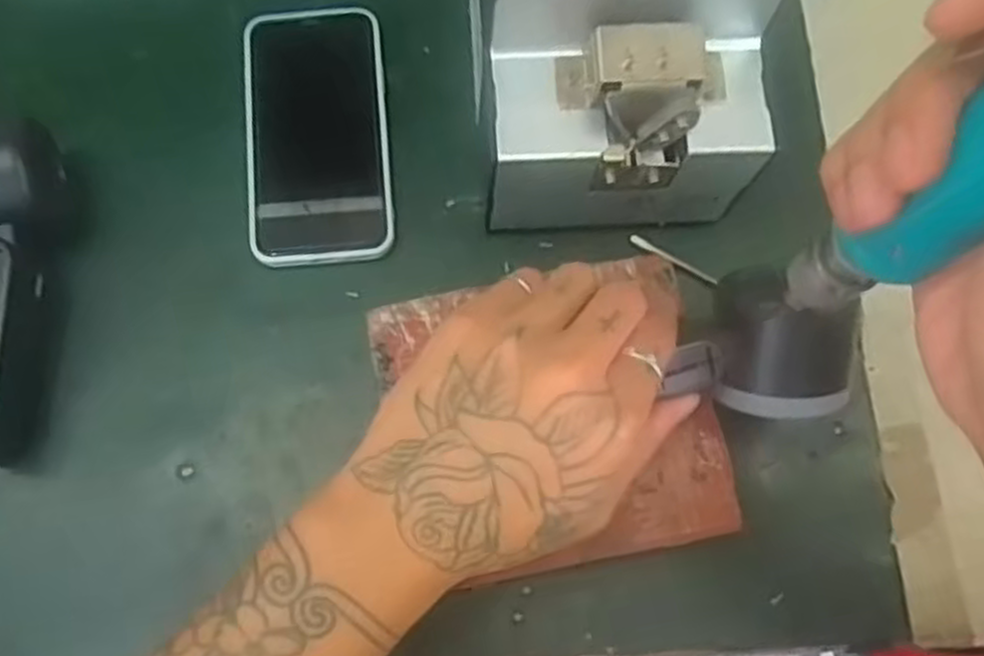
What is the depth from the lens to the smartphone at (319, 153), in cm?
42.5
